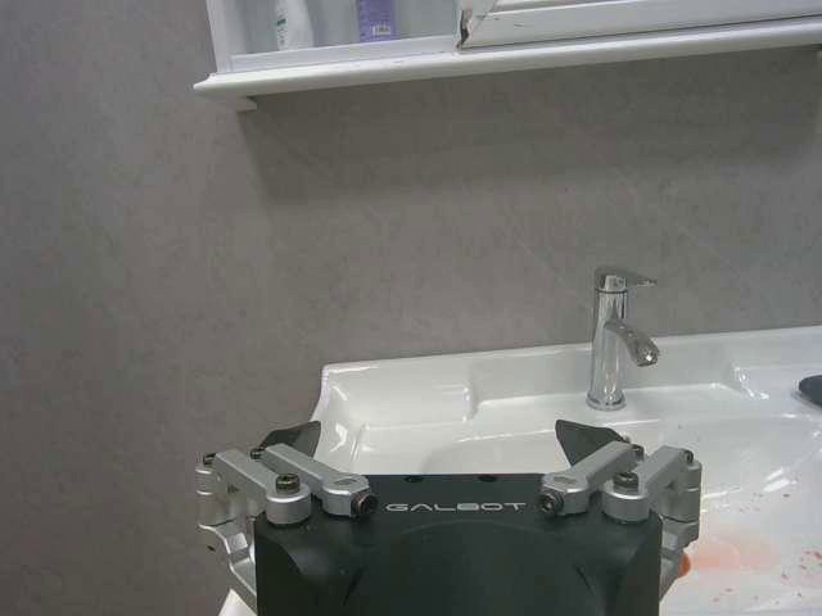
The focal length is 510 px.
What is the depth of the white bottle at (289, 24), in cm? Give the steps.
True size ~ 4.0 cm
Opposite edges: (275, 25), (309, 23)
Apparent size = sqrt((309 - 275)**2 + (25 - 23)**2) = 34 px
Distance = focal length * true size / apparent size = 510 * 4.0 / 34 = 60.0 cm
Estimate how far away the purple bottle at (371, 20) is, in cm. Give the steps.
True size ~ 4.3 cm
Opposite edges: (358, 21), (395, 19)
Apparent size = sqrt((395 - 358)**2 + (21 - 19)**2) = 37 px
Distance = focal length * true size / apparent size = 510 * 4.3 / 37 = 59.3 cm
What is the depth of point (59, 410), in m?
0.778
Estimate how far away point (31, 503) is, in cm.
82.0
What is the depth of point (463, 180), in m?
0.685
